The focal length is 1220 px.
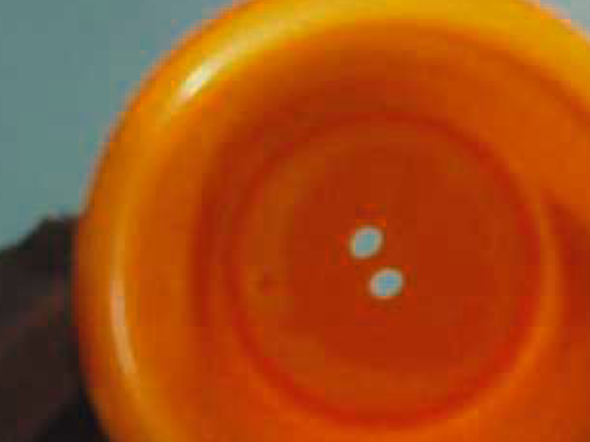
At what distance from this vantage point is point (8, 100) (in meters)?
0.343

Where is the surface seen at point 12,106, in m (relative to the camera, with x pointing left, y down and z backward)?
(0.078, -0.032, -0.343)

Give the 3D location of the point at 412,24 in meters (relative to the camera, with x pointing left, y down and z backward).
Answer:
(-0.012, -0.020, -0.123)

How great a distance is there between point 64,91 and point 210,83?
23.0cm

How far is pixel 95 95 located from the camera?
343 millimetres

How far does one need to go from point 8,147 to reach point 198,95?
23.3 cm

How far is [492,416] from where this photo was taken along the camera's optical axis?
0.137 meters

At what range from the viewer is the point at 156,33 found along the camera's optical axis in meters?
0.344

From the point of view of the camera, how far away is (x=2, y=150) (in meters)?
0.343

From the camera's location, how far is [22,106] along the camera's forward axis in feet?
1.125

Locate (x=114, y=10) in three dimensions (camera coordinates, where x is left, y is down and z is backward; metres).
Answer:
(0.051, -0.059, -0.343)

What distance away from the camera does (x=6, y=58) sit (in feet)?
1.125

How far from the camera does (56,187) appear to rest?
343mm

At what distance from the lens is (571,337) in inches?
5.36
